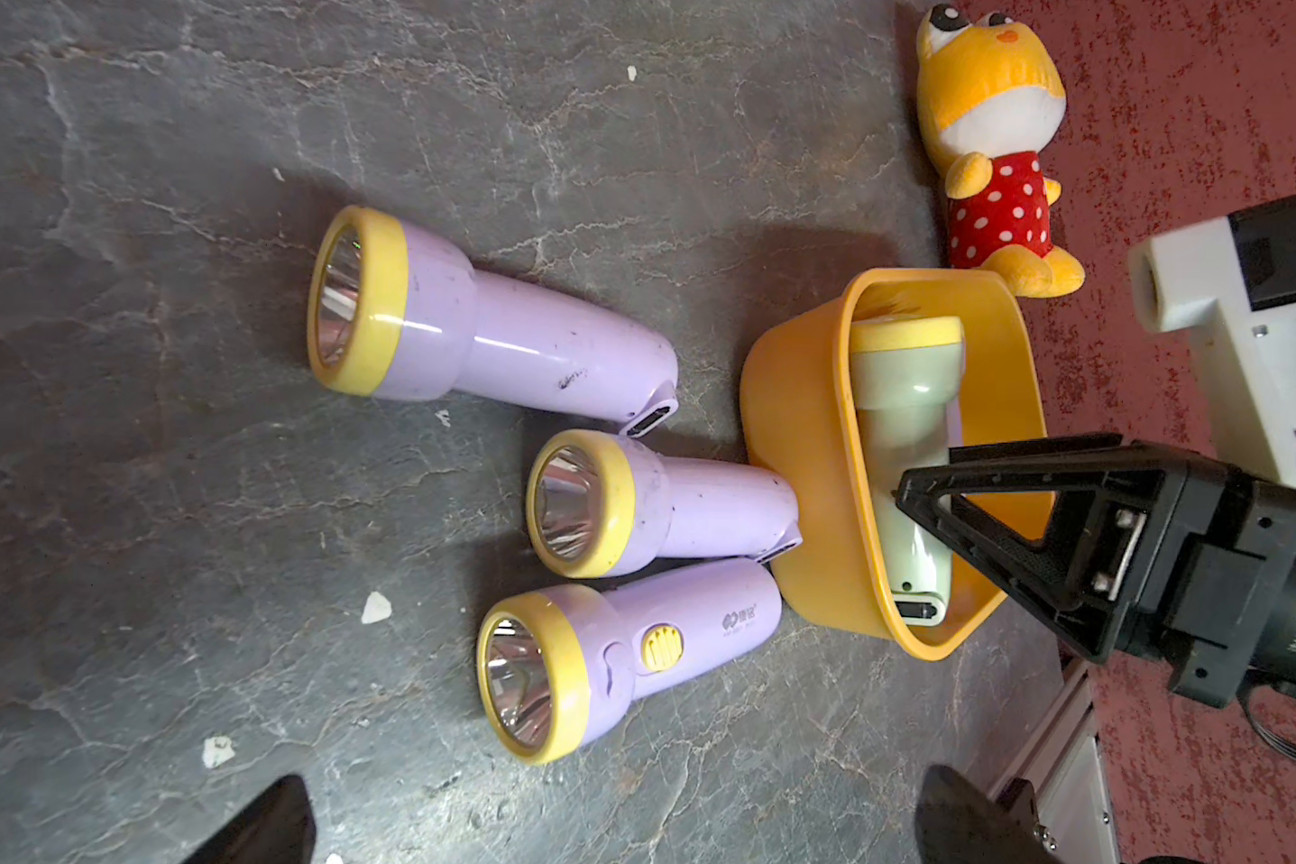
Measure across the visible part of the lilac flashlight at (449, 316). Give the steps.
Actual size ~ 11.9 cm
Edges: (311, 292), (676, 358)
Apparent size = sqrt((676 - 311)**2 + (358 - 292)**2) = 371 px
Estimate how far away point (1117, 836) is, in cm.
60.5
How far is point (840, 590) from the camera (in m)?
0.263
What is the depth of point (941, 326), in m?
0.259
